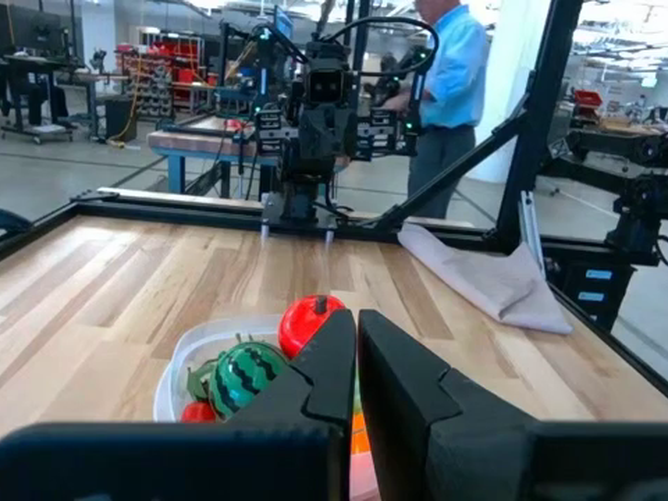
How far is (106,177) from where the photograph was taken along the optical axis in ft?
12.998

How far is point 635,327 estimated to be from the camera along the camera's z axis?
2594 millimetres

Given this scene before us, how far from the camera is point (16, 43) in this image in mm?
4418

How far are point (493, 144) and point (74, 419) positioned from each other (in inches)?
26.77

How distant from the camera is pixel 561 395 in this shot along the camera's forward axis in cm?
41.8

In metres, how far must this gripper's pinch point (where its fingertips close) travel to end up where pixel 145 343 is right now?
0.365

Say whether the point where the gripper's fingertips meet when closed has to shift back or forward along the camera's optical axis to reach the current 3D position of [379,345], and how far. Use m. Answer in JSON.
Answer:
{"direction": "back", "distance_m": 0.024}

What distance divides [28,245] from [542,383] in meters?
0.643

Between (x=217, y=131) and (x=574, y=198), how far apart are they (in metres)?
3.291

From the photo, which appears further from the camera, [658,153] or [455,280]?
[658,153]

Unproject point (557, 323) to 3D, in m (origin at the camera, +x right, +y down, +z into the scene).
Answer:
(0.266, 0.087, 0.540)

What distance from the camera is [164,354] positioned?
40.4 centimetres

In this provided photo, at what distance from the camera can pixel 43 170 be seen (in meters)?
3.936

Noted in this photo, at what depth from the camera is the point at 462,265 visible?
2.197ft

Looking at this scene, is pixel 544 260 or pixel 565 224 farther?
pixel 565 224

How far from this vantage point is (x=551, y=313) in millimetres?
562

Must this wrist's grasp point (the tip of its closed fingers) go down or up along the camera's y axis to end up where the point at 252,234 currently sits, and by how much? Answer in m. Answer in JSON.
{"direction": "up", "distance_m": 0.046}

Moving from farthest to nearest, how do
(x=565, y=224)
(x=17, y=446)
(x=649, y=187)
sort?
1. (x=565, y=224)
2. (x=649, y=187)
3. (x=17, y=446)

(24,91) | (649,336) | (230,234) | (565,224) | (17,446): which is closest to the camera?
(17,446)

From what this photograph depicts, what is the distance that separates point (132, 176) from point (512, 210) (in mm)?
3914

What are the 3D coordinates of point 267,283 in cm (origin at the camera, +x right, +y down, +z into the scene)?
(-8.4, 4.1, 56.9)

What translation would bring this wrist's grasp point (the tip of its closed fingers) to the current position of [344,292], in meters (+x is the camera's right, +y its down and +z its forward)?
(0.006, 0.033, 0.459)

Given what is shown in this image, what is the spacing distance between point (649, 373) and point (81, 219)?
79.0 centimetres

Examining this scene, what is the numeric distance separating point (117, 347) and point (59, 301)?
119 millimetres

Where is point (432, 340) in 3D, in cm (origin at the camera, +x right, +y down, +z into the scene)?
(10.5, 9.6, 48.5)

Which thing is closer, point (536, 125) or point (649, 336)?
point (536, 125)

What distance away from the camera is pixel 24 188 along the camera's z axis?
3.445 m
